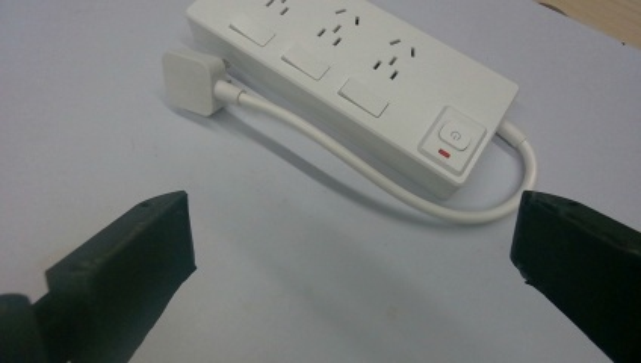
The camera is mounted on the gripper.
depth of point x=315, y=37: 21.6cm
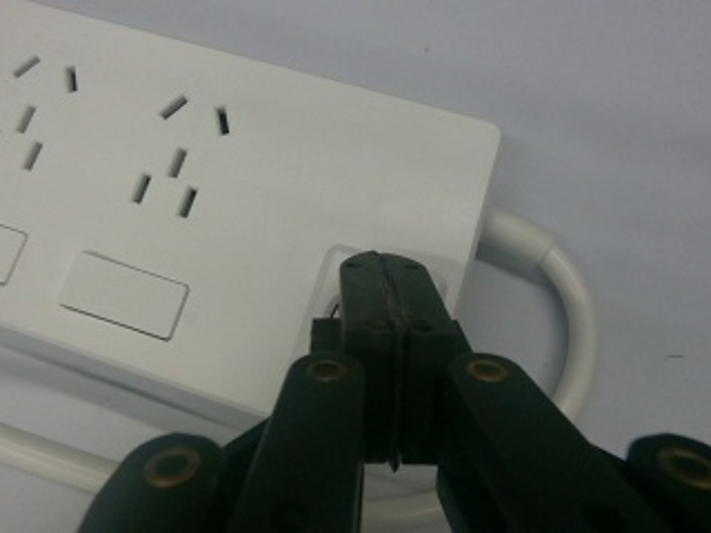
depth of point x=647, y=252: 13.8cm
